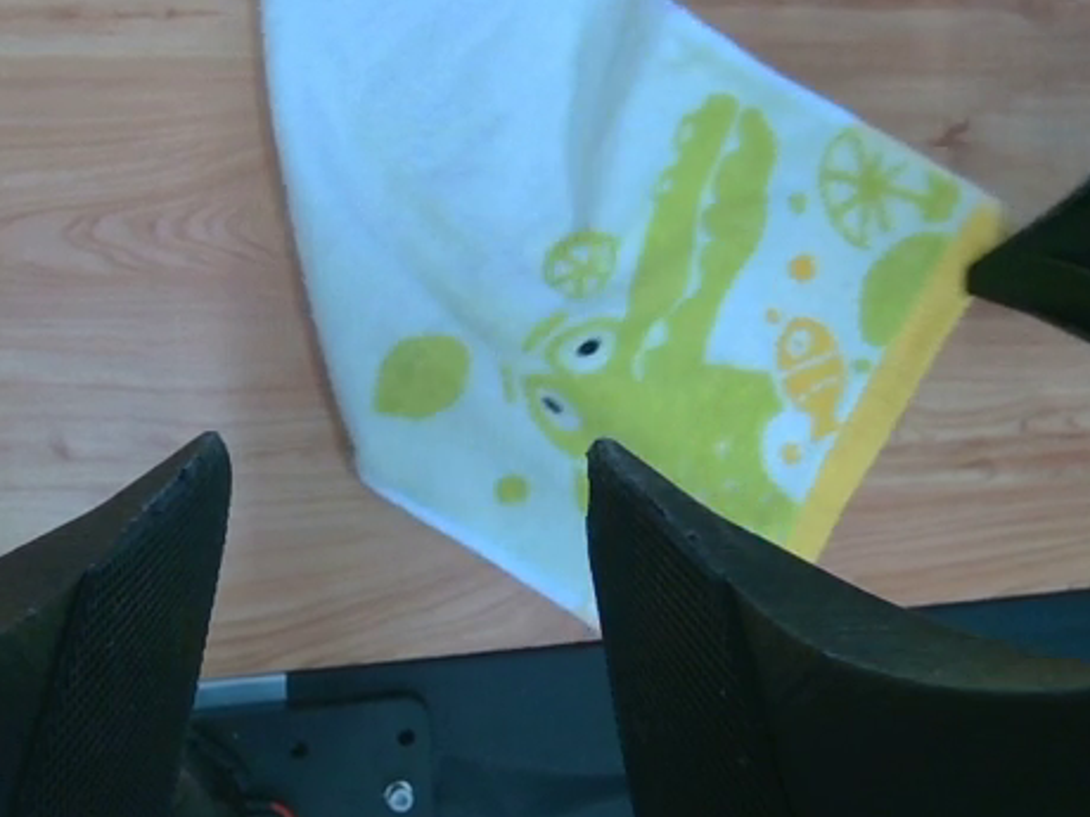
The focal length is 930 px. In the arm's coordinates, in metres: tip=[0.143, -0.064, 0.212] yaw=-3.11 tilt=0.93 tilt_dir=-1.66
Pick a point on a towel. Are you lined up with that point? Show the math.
Towel: at (579, 228)
Going straight down, the gripper lands at: (328, 428)
Gap right in the picture ~ 0.097 m
Gap up in the picture ~ 0.078 m
Picture right, in the arm's axes = (cos(yaw), sin(yaw)) = (cos(-3.11), sin(-3.11)) = (-1.000, -0.032)
Picture up, in the arm's axes = (-sin(yaw), cos(yaw)) = (0.032, -1.000)
Move = gap right * picture right + gap up * picture up = 0.097 * (-1.000, -0.032) + 0.078 * (0.032, -1.000) = (-0.095, -0.081) m
Goal = tip + move = (0.143, -0.064) + (-0.095, -0.081) = (0.048, -0.145) m
Distance to move = sqrt((-0.095)**2 + (-0.081)**2) = 0.125 m
Lined up (within 0.02 m)? 0.125 >= 0.02, so no
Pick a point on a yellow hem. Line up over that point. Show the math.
Yellow hem: at (915, 346)
Going straight down, the gripper lands at: (328, 428)
Gap right in the picture ~ 0.250 m
Gap up in the picture ~ 0.034 m
Picture right, in the arm's axes = (cos(yaw), sin(yaw)) = (cos(-3.11), sin(-3.11)) = (-1.000, -0.032)
Picture up, in the arm's axes = (-sin(yaw), cos(yaw)) = (0.032, -1.000)
Move = gap right * picture right + gap up * picture up = 0.250 * (-1.000, -0.032) + 0.034 * (0.032, -1.000) = (-0.249, -0.042) m
Goal = tip + move = (0.143, -0.064) + (-0.249, -0.042) = (-0.106, -0.106) m
Distance to move = sqrt((-0.249)**2 + (-0.042)**2) = 0.253 m
Lined up before moving (within 0.02 m)? 0.253 >= 0.02, so no
